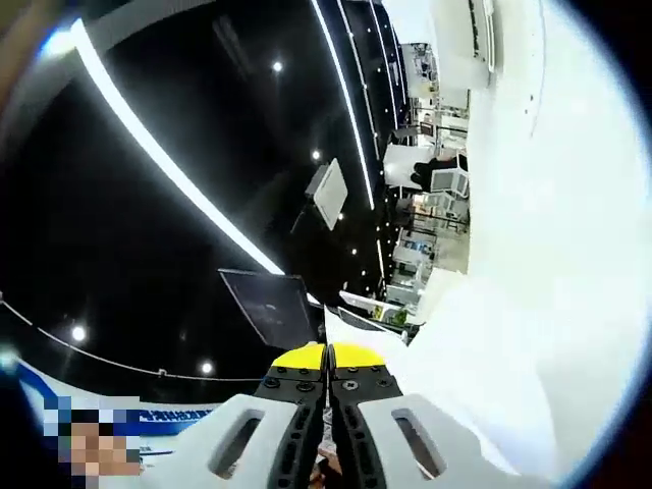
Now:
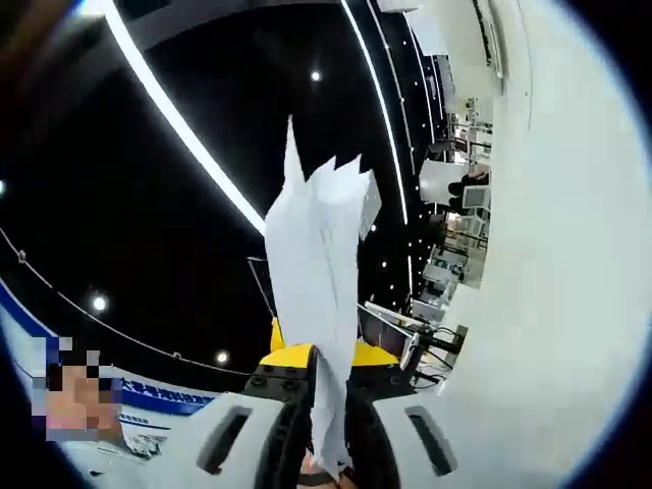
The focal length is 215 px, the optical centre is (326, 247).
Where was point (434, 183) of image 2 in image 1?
[399, 167]
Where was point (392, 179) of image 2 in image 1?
[357, 166]
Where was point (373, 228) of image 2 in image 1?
[340, 217]
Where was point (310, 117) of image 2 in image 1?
[271, 109]
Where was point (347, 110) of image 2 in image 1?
[311, 100]
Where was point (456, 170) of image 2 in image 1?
[421, 153]
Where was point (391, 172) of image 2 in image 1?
[356, 160]
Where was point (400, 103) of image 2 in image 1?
[363, 90]
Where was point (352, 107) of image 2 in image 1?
[316, 96]
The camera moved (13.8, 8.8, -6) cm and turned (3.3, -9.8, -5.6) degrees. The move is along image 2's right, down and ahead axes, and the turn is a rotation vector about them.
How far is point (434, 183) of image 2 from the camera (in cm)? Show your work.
Same point in image 1: (399, 167)
Lens distortion: too large to triangulate
Depth by eye ≈ 536.7 cm
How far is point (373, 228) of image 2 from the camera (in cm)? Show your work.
Same point in image 1: (340, 217)
Lens distortion: small
Without the rotation = (340, 217) rotated by (-3.3, 9.8, 5.6) degrees = (380, 232)
Parallax in x = 380 − 373 = 7 px, too small to triangulate
Depth by eye ≈ 449.7 cm
